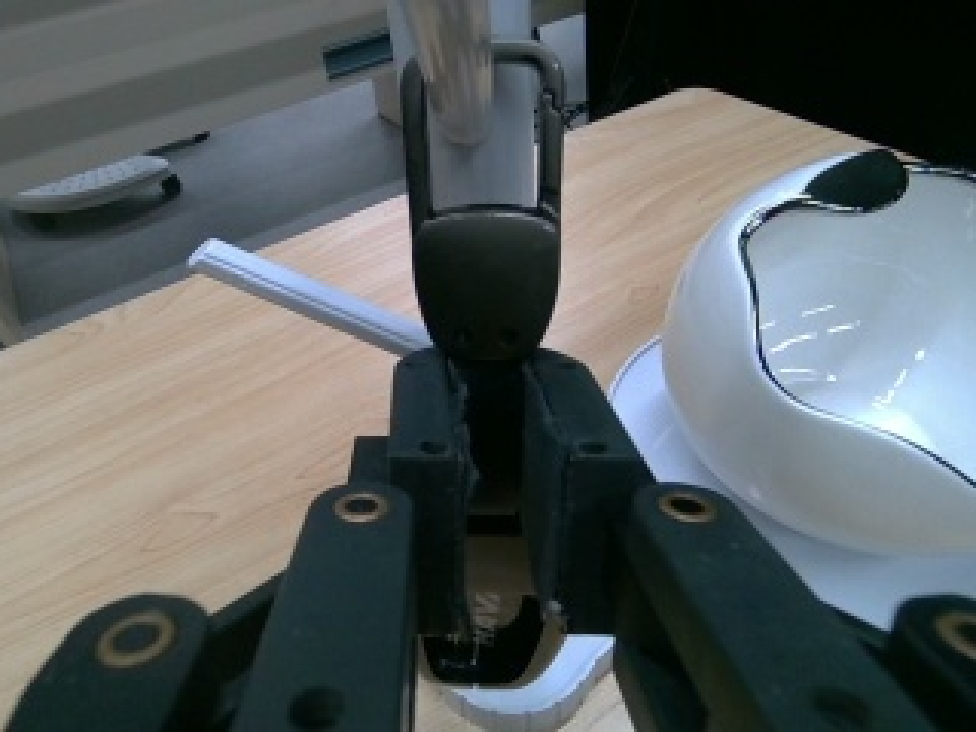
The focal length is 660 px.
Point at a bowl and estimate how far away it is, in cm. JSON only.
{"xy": [864, 346], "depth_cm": 25.7}
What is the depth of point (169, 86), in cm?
126.4
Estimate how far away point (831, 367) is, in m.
0.260
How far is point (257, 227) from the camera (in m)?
1.658
